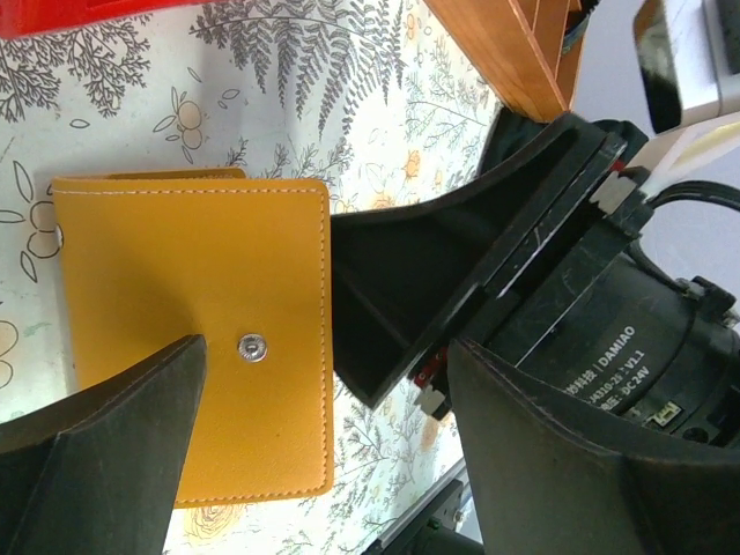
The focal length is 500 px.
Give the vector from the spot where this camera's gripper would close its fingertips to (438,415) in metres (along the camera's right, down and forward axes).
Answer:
(0.034, 0.023, 0.010)

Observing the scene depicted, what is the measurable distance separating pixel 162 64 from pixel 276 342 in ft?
0.323

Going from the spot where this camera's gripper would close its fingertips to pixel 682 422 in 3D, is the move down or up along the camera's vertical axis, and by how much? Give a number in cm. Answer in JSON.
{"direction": "down", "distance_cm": 2.1}

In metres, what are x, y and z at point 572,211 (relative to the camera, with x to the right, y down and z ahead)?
(0.052, -0.017, 0.132)

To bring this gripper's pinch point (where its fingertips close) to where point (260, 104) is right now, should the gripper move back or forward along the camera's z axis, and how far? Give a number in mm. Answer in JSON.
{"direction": "forward", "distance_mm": 51}

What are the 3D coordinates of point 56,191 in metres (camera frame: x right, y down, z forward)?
(-0.086, -0.024, 0.129)

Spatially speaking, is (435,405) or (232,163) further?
(232,163)

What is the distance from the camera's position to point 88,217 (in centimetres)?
13.1

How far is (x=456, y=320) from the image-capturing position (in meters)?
0.151

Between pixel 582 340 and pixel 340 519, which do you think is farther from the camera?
pixel 340 519

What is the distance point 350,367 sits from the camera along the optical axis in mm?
160

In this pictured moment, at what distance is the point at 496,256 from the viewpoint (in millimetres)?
136

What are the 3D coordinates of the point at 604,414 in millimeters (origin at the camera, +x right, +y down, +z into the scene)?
(42, 25, 91)

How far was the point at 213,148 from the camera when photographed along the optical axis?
18.2cm

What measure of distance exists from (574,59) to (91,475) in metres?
0.518

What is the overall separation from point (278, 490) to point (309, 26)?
18.9 cm

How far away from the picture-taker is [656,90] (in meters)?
0.159

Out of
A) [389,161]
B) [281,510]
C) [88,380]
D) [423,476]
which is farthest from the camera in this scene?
[423,476]

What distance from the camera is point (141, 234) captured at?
0.442ft

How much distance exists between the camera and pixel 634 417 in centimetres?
14.8

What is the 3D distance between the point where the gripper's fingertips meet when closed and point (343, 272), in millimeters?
26

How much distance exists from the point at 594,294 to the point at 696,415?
1.68 inches

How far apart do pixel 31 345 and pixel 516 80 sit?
38.7cm

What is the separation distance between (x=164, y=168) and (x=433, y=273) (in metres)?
0.097

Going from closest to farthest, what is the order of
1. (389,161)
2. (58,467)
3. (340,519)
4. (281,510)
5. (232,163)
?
(58,467) → (232,163) → (281,510) → (389,161) → (340,519)

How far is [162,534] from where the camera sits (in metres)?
0.109

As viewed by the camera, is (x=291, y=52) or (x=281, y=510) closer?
(x=291, y=52)
